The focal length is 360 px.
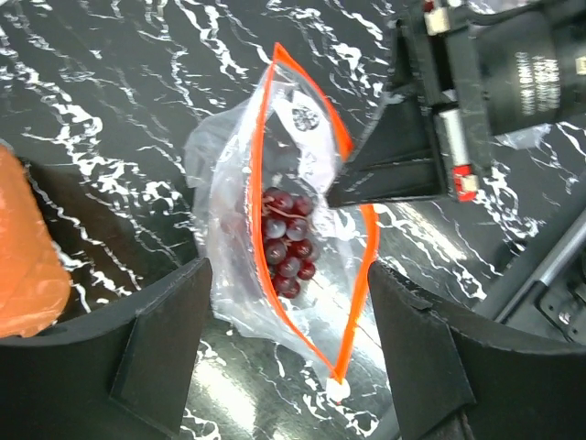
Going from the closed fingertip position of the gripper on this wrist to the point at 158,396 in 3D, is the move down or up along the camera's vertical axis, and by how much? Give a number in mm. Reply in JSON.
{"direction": "down", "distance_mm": 26}

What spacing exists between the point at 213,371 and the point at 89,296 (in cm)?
16.7

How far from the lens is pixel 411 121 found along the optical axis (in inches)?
7.80

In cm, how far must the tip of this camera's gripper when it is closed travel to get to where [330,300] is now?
29.2

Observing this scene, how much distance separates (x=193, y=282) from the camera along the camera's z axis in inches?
4.73

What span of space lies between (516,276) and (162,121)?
495 mm

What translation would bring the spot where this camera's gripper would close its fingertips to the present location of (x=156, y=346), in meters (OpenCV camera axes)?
(-0.033, 0.011, -0.061)

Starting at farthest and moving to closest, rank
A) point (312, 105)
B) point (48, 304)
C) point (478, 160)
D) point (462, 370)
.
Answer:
point (48, 304) > point (312, 105) > point (478, 160) > point (462, 370)

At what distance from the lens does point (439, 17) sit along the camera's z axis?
0.489 ft

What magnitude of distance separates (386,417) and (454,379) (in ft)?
0.163

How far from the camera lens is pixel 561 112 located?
16.8cm

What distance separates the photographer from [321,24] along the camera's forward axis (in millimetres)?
490

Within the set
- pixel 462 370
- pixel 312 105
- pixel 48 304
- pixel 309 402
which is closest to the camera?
pixel 462 370

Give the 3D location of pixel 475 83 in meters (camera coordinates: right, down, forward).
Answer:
(0.081, -0.063, 0.159)

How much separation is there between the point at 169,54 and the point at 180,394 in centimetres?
46.4

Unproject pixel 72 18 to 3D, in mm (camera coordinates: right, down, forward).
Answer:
(-289, -266, 460)

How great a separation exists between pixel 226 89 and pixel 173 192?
152 millimetres

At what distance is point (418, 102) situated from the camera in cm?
18.9

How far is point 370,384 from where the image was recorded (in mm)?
415

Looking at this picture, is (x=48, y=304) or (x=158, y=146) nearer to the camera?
(x=48, y=304)

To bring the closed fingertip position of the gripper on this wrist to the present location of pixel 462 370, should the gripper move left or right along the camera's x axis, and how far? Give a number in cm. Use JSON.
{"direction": "right", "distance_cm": 3.1}

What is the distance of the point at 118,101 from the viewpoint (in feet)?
1.467

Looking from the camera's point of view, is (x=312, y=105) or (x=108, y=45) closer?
(x=312, y=105)

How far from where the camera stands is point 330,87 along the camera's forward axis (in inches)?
18.72

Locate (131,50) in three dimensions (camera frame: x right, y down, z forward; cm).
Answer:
(-21.2, -22.4, 46.0)

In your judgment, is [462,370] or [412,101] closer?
[462,370]

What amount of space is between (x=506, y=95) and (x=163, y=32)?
0.450 meters
